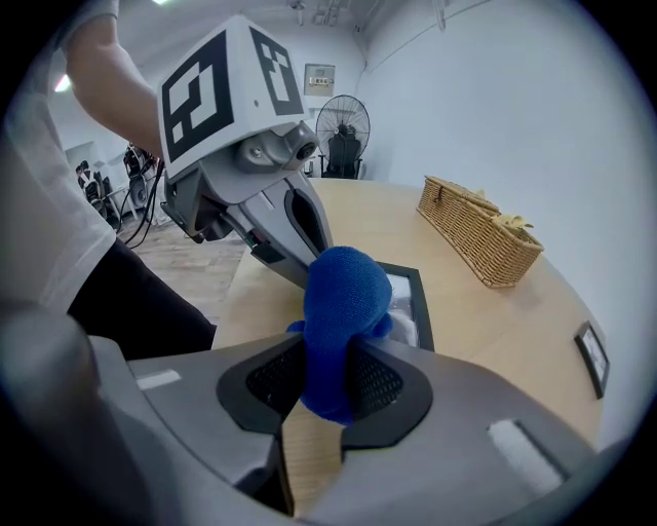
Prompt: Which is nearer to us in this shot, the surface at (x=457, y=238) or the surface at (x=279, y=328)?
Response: the surface at (x=279, y=328)

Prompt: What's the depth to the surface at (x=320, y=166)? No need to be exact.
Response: 227 cm

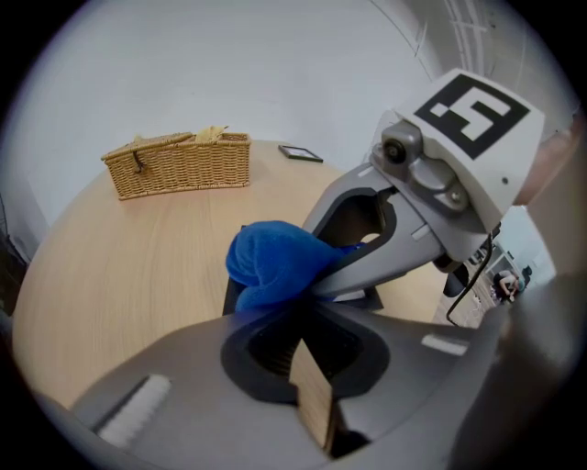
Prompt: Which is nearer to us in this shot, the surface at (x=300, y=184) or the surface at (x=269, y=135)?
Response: the surface at (x=300, y=184)

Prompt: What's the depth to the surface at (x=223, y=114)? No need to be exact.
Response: 54 cm

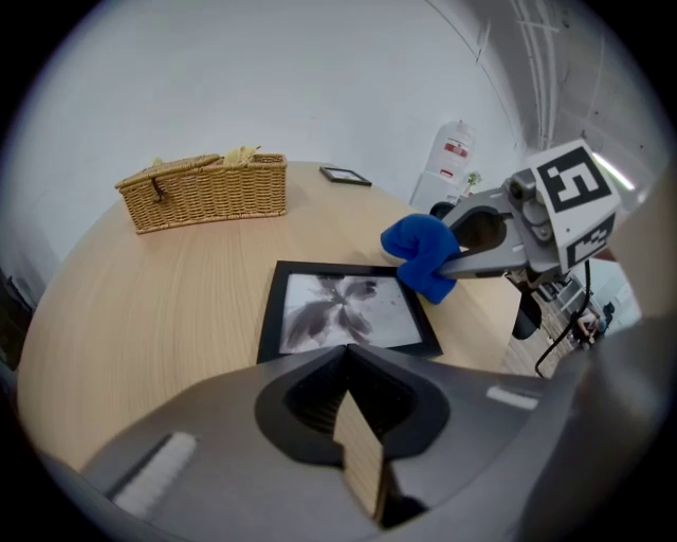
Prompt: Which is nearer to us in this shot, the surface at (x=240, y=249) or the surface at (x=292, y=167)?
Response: the surface at (x=240, y=249)

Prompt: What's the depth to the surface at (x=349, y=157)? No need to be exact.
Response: 84 cm

